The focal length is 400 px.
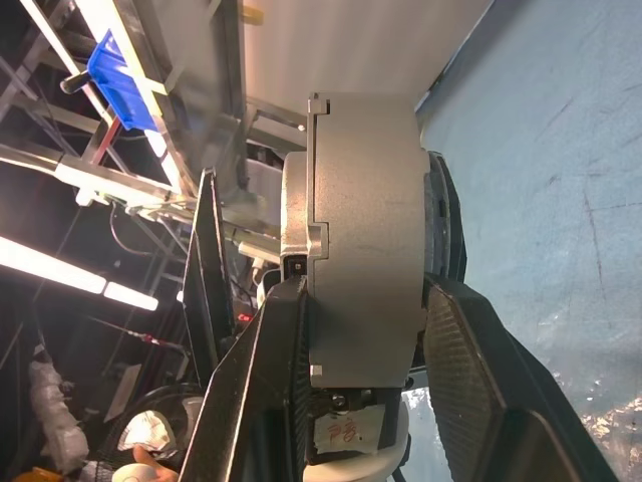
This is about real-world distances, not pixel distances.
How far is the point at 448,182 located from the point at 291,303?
0.061 meters

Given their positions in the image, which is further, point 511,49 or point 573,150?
point 511,49

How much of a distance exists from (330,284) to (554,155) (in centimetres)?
29.6

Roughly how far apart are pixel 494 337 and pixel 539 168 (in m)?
0.304

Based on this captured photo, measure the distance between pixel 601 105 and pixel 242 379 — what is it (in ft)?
1.040

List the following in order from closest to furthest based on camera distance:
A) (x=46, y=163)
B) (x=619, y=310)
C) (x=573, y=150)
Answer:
1. (x=619, y=310)
2. (x=573, y=150)
3. (x=46, y=163)

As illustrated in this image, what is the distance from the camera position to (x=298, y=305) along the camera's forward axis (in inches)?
3.06

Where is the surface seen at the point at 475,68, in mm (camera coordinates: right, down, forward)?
(230, -251, 570)

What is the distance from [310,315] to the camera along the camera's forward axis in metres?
0.089

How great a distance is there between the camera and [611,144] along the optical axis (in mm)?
250

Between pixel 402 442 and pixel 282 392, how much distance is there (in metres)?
0.095

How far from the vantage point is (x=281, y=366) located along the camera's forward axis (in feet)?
0.215

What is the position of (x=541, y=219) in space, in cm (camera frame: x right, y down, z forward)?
(16.8, -1.6, 29.6)

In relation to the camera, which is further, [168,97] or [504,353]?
[168,97]

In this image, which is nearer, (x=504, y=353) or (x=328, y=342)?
(x=504, y=353)

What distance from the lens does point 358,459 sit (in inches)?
5.09

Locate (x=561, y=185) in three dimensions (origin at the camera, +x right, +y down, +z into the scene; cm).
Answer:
(17.8, -4.0, 28.6)

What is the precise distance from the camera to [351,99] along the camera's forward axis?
0.103 meters

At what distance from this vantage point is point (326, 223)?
8.8 cm

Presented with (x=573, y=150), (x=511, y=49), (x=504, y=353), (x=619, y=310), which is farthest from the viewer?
(x=511, y=49)

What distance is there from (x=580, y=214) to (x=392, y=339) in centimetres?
22.8

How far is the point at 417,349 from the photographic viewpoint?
102 millimetres

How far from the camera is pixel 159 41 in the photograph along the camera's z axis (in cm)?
47.5
